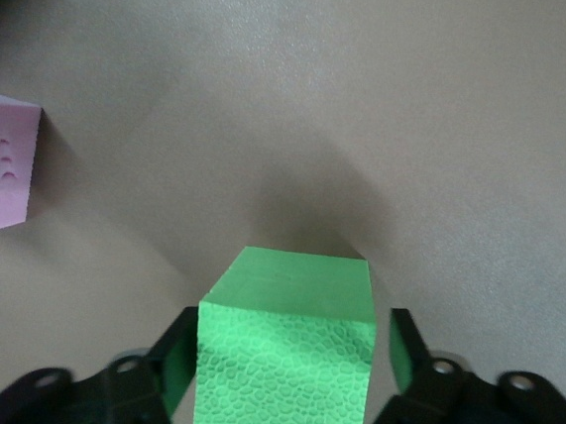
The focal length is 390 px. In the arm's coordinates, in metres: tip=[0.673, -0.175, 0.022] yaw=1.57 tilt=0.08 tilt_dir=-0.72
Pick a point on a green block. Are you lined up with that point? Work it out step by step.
Green block: pixel (285, 346)
Going straight down, the gripper lands at: (296, 335)
Error right in the image: about 0.001 m
Error up in the image: about 0.015 m (measured parallel to the ground, though from here the point appears below the landing spot)
Image right, in the arm's axes = (cos(yaw), sin(yaw)) = (cos(1.57), sin(1.57)) = (0.001, 1.000)
Image up, in the arm's axes = (-sin(yaw), cos(yaw)) = (-1.000, 0.001)
Move = error right * image right + error up * image up = 0.001 * (0.001, 1.000) + 0.015 * (-1.000, 0.001) = (-0.015, 0.001) m
Goal = tip + move = (0.673, -0.175) + (-0.015, 0.001) = (0.658, -0.174) m
Length of the move = sqrt((-0.015)^2 + 0.001^2) = 0.015 m
Lined up (within 0.02 m)? 0.015 < 0.02, so yes
